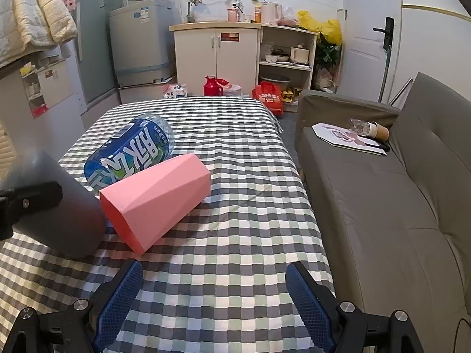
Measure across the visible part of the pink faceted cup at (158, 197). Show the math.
Physical size ≈ 5.5 cm
Edges: (136, 173), (179, 221)
Size in pixels = √((179 - 136)² + (221 - 173)²) = 64 px
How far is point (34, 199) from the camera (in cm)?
9.5
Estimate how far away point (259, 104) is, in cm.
44.2
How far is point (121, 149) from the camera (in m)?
0.20
